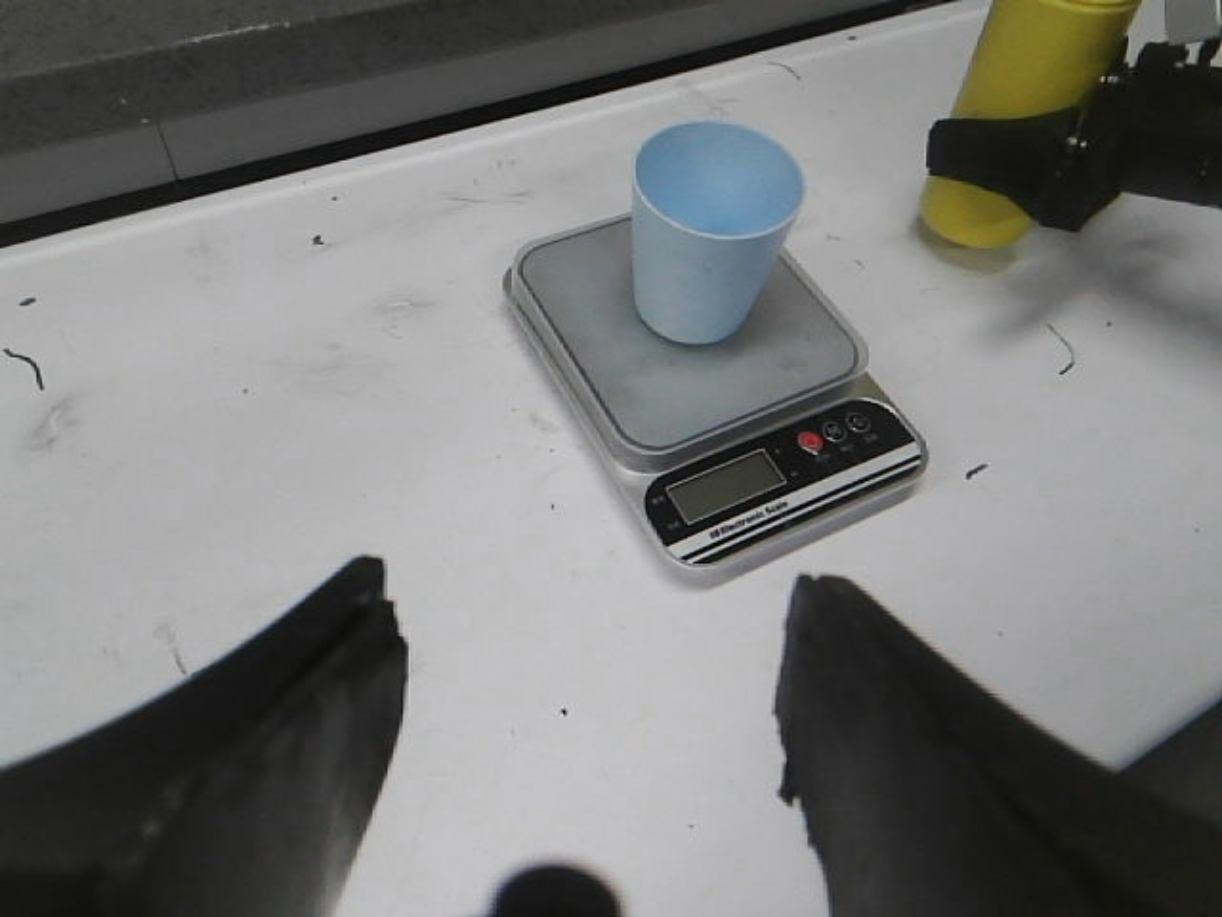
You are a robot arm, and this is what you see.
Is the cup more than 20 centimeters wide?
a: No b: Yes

a

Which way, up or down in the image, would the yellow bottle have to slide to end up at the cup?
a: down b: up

a

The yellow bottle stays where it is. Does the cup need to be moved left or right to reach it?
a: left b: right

b

